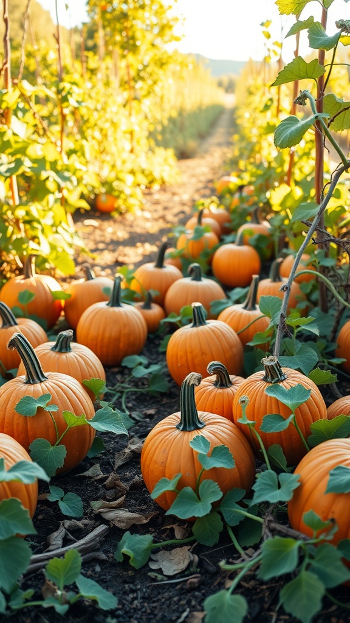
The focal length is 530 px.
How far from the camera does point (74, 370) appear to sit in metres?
2.55

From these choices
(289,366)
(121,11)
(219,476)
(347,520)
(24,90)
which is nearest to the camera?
(347,520)

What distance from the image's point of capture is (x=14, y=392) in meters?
2.15

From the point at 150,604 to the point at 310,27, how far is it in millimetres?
2078

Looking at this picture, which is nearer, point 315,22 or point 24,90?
point 315,22

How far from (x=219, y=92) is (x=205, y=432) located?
5307 cm

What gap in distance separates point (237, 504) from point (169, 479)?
0.26 metres

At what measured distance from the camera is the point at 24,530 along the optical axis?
1439 mm

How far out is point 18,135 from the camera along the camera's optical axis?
3.50m

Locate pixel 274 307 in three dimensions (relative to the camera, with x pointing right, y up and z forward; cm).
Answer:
(46, 2, 245)

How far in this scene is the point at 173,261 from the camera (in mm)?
4664

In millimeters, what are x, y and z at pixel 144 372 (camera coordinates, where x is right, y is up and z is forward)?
(-166, -331, 2887)

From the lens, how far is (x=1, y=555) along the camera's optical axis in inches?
57.1

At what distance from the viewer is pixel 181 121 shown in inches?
711

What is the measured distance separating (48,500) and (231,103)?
2667 inches

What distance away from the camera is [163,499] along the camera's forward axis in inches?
76.6

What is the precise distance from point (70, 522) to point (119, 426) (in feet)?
1.25

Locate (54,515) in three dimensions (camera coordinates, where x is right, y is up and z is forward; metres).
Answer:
(-0.45, -0.76, 2.00)

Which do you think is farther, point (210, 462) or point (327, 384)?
point (327, 384)

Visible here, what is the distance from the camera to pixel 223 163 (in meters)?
13.4

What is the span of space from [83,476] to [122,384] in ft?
2.56

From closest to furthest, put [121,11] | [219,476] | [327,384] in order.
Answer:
1. [219,476]
2. [327,384]
3. [121,11]

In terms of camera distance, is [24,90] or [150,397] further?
[24,90]
